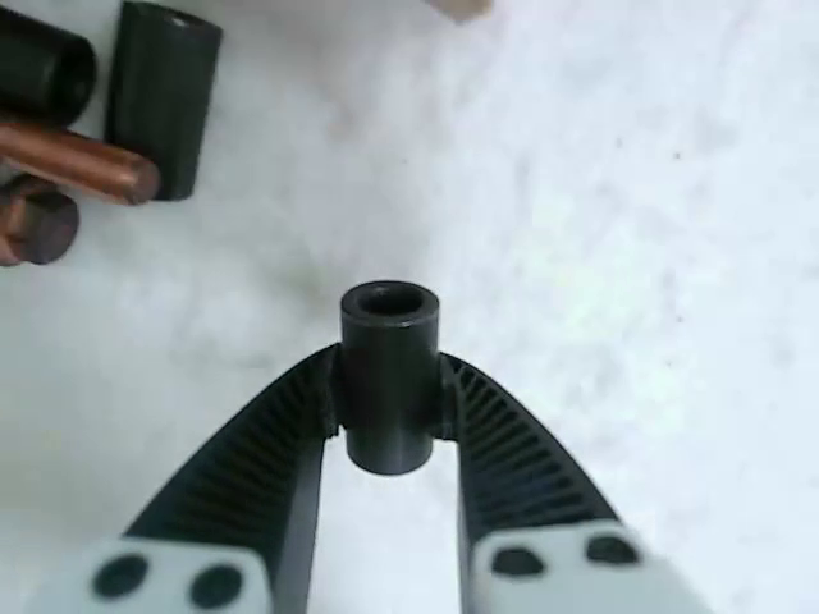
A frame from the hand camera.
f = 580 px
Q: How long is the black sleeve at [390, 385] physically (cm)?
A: 4.1 cm
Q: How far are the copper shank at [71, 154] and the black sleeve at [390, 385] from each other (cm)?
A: 7.4 cm
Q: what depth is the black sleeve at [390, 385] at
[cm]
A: 11.3 cm
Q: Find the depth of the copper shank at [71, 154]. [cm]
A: 10.8 cm
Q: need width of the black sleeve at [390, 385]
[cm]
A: 2.2 cm
